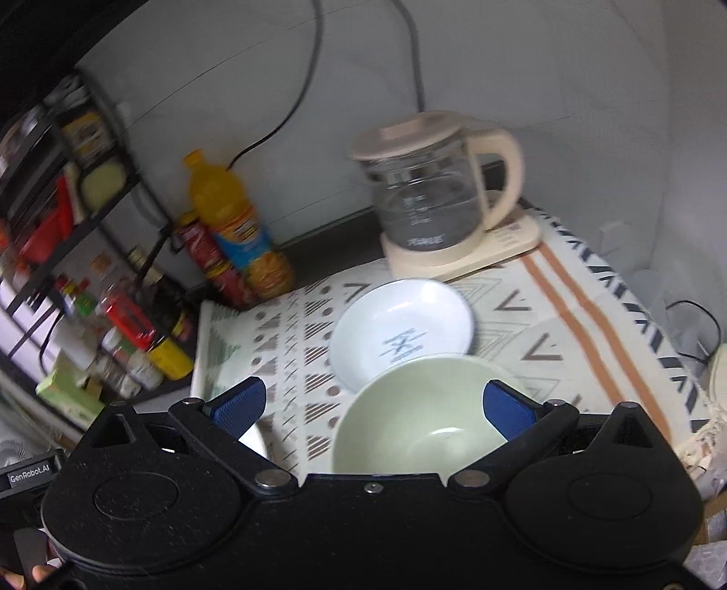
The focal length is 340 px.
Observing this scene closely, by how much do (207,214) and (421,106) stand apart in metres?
0.361

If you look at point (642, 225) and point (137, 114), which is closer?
point (137, 114)

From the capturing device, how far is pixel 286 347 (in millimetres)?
463

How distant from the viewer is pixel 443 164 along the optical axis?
1.138 ft

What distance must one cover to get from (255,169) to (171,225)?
0.167 metres

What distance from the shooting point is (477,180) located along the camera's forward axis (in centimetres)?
38.2

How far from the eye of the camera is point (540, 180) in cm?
58.1

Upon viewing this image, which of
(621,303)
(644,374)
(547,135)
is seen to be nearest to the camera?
(644,374)

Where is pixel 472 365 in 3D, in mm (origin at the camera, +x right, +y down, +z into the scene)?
(73, 48, 240)

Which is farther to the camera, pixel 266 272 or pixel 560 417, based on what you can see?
pixel 266 272

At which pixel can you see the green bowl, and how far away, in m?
[418, 418], 0.273 m

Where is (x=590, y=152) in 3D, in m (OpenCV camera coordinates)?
(0.453, -0.308, 0.550)

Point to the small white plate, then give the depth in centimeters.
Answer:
(402,331), 40.6 centimeters

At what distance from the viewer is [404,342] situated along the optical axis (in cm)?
39.6

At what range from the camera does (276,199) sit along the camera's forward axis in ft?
1.735

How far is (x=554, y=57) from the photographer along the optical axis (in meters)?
0.414

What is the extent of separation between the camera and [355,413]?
248 millimetres

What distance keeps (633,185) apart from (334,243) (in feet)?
2.418

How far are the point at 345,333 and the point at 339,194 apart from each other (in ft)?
0.838
